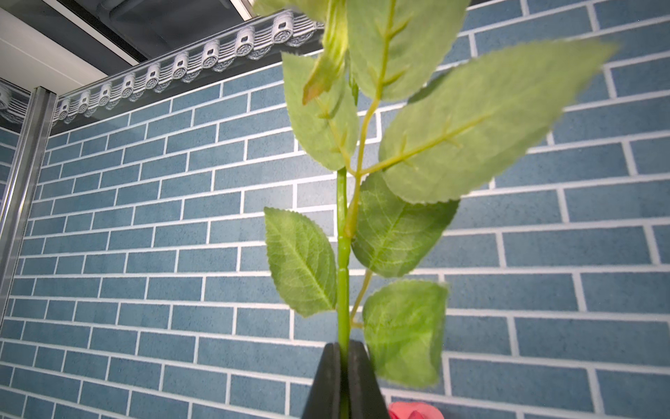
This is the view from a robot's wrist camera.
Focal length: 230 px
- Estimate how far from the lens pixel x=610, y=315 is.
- 22.6 cm
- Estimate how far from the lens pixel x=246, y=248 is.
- 36.0 cm
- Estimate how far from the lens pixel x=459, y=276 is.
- 26.9 cm
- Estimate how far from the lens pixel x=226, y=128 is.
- 41.7 cm
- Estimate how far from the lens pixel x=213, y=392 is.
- 33.1 cm
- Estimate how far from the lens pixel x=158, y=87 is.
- 49.5 cm
